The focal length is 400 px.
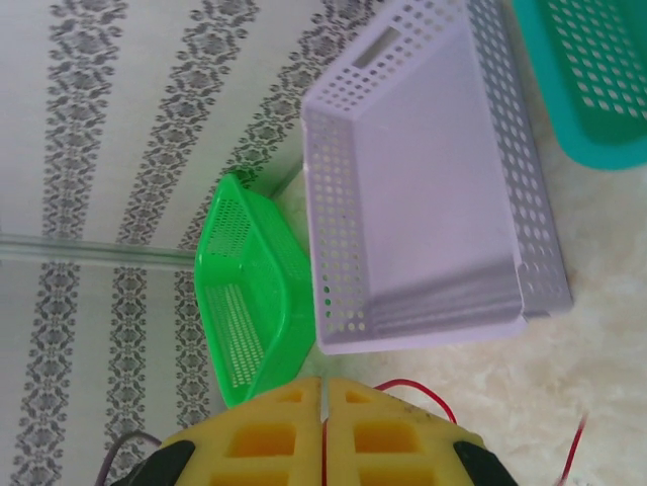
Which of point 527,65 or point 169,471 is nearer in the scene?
point 169,471

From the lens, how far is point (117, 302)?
0.86 metres

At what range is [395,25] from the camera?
0.42 meters

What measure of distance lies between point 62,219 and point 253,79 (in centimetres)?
49.5

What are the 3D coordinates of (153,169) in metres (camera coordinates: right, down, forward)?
(-0.298, -0.136, 0.693)

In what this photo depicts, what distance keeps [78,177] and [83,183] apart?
0.02 meters

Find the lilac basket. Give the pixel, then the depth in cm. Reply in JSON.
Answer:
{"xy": [435, 182], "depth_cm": 43.3}

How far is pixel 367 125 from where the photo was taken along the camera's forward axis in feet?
1.77

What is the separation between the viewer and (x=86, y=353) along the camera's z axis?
30.96 inches

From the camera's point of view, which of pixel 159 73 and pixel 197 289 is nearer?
pixel 159 73

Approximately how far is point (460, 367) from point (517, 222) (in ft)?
0.57

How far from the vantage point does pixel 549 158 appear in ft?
1.09

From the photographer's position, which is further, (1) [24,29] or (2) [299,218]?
(2) [299,218]

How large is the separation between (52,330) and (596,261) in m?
0.89

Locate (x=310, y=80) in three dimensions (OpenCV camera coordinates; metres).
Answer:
(-0.019, -0.243, 0.577)

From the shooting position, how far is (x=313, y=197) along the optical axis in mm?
499

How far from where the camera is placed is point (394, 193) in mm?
484

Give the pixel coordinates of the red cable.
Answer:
(401, 382)

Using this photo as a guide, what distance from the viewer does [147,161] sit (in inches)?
26.45
